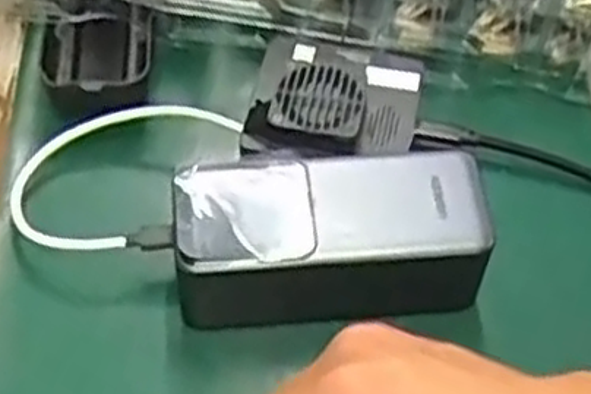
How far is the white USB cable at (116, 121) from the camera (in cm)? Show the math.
Edges: (11, 220), (243, 124)
Real size ≈ 11.5 cm
Size in pixels = √((243 - 11)² + (220 - 124)²) = 251 px
Focal length ≈ 1000 px
Depth = focal length · real size / size in pixels = 1000 · 11.5 / 251 = 45.8 cm
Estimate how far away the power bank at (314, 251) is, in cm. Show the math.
Edges: (173, 251), (494, 229)
Real size ≈ 13.9 cm
Size in pixels = √((494 - 173)² + (251 - 229)²) = 322 px
Depth = focal length · real size / size in pixels = 1000 · 13.9 / 322 = 43.2 cm
